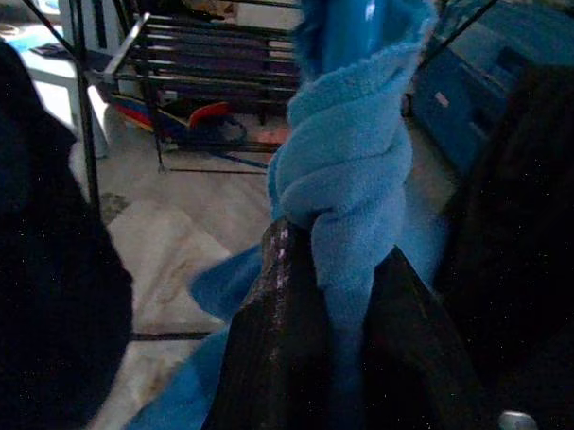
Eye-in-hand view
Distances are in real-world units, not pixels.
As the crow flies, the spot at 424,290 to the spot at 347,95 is 3.6 cm.
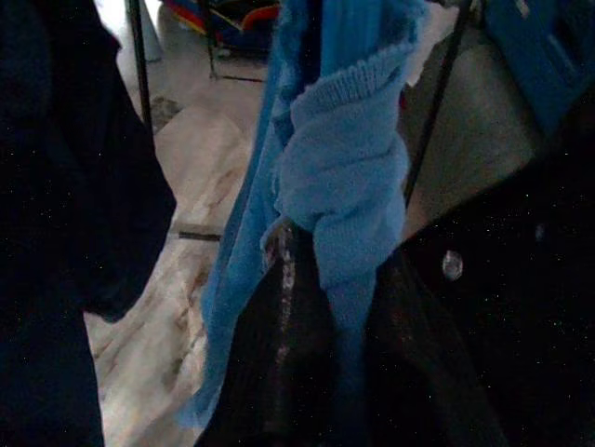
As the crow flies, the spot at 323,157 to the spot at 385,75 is 1.7 cm.
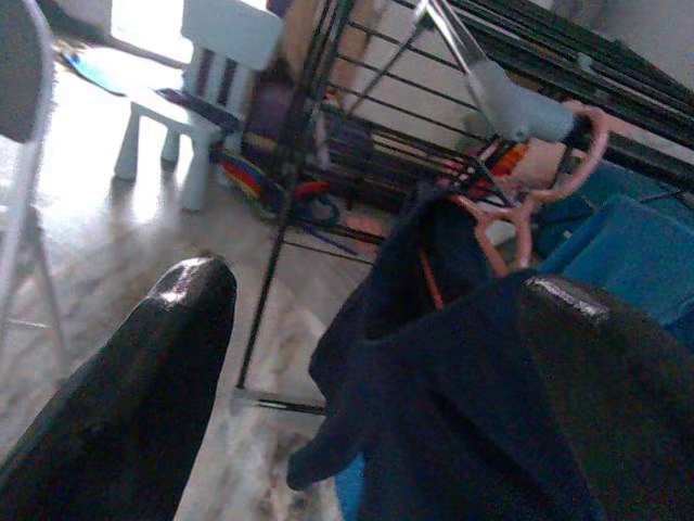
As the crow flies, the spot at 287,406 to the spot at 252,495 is 19.5 cm.
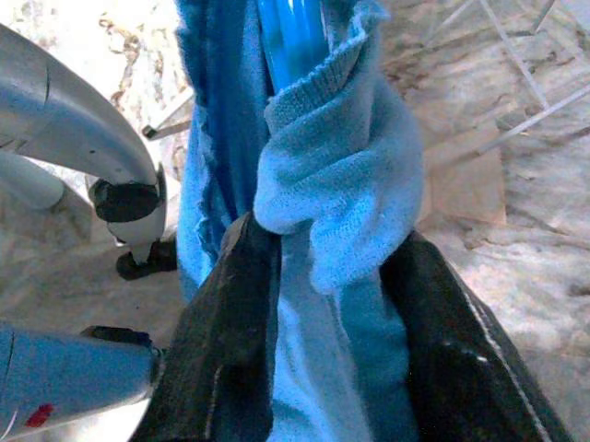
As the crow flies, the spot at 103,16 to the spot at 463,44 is 109.9 cm.
